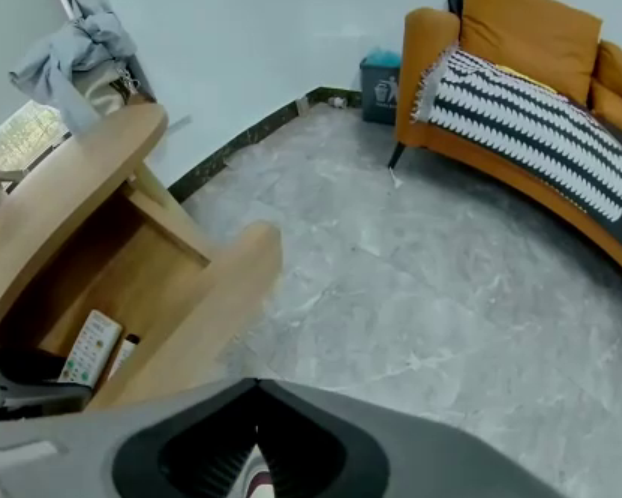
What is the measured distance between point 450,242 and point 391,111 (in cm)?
73.1

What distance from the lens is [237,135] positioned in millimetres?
922

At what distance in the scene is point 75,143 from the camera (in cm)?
29.3

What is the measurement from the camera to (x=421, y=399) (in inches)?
16.66

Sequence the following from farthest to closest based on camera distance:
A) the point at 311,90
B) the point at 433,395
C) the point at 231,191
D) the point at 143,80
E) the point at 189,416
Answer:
the point at 311,90 → the point at 231,191 → the point at 143,80 → the point at 433,395 → the point at 189,416

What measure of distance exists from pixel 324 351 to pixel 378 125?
3.567 ft

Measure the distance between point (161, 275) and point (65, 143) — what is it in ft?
1.698

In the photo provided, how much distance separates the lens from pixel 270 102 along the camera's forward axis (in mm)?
993

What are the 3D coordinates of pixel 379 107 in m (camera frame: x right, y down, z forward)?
(0.355, -0.681, 1.033)

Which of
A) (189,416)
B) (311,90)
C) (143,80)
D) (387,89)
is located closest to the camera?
(189,416)

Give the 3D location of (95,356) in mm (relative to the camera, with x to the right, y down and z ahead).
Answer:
(-215, 109, 150)

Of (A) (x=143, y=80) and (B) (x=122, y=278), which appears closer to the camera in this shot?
(B) (x=122, y=278)

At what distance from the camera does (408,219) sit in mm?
714

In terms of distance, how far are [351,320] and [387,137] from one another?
876mm

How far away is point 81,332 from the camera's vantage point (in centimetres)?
15.6

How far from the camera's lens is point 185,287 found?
0.221 meters

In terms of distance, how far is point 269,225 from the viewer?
7.09 inches

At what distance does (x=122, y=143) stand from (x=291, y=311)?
484mm

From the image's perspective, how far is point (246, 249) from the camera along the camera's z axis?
0.162 metres

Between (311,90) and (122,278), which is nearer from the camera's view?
(122,278)

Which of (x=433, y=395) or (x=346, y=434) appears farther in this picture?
(x=433, y=395)

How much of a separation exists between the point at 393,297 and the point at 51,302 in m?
0.687

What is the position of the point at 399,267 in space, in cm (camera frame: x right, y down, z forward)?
(24.0, 4.8, 61.5)
